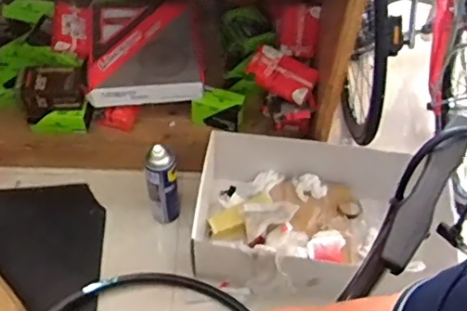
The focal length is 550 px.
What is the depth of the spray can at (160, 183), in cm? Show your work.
Edge pixels: (159, 143), (165, 223)
Physical size ≈ 16.9 cm
Size in pixels = √((165 − 159)² + (223 − 143)²) = 80 px
Distance = focal length × physical size / size in pixels = 550 × 16.9 / 80 = 116.2 cm
